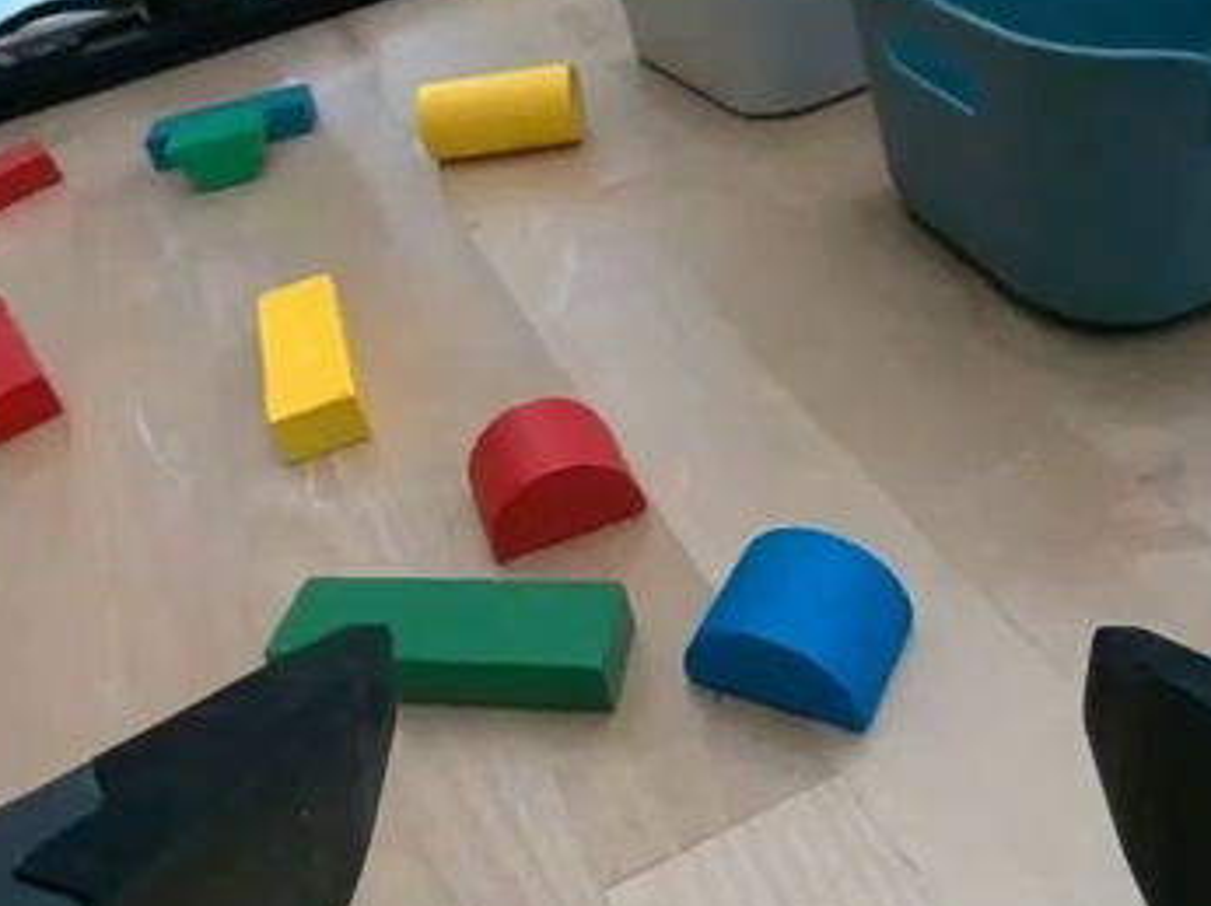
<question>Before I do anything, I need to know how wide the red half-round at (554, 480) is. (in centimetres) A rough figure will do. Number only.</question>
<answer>4</answer>
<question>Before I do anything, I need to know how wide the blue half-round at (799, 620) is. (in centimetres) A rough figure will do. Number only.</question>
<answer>4</answer>
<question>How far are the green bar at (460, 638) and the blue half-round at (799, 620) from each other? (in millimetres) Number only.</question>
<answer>69</answer>
